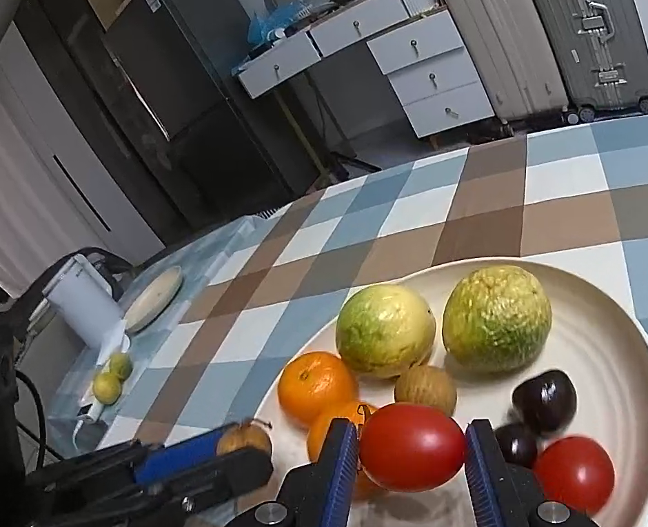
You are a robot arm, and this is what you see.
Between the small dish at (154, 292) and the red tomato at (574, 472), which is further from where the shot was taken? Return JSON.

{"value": "small dish"}

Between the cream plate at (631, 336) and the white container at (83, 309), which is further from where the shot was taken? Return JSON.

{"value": "white container"}

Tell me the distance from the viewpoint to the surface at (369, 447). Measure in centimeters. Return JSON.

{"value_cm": 11.7}

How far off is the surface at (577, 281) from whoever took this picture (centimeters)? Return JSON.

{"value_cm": 17.8}

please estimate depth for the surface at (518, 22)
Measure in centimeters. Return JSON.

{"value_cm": 142.8}

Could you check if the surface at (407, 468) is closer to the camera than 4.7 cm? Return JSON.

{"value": false}

